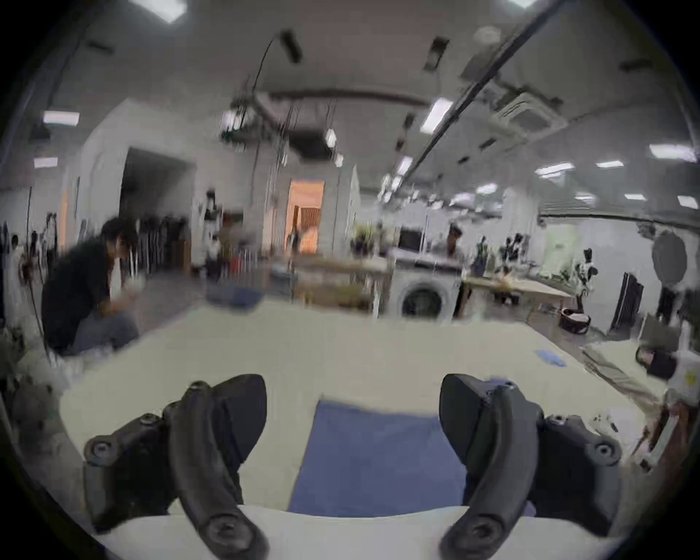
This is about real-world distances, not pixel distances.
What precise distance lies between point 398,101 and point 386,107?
10.160 ft

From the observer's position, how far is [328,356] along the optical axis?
0.708m

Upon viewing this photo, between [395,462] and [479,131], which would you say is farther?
[479,131]

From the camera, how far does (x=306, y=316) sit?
1.012m

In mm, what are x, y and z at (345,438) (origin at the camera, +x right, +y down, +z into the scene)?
(-11, 360, 387)

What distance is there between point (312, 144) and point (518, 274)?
19.849 ft

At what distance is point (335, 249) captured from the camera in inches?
257.28

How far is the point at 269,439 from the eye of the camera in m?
0.345

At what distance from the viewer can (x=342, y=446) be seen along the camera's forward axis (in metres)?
0.364

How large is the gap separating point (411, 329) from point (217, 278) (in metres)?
3.485

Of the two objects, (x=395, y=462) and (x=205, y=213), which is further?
(x=205, y=213)

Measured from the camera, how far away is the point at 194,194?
3.595 metres

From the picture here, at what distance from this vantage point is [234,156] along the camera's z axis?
4582 mm

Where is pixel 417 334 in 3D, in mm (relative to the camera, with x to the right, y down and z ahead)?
(326, 261, 959)

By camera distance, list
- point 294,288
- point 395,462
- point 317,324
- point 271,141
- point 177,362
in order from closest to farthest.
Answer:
point 395,462 < point 177,362 < point 317,324 < point 294,288 < point 271,141

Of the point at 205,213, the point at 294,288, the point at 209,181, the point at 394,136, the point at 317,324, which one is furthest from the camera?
the point at 394,136

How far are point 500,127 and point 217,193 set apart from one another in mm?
8829

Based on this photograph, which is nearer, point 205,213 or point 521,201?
point 205,213

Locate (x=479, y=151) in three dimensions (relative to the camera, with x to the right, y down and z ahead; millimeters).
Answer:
(5407, -5413, 6503)

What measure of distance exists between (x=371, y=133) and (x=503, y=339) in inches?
352.98

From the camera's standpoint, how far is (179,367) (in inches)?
18.05

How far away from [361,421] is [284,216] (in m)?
6.748

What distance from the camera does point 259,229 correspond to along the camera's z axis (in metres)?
5.744
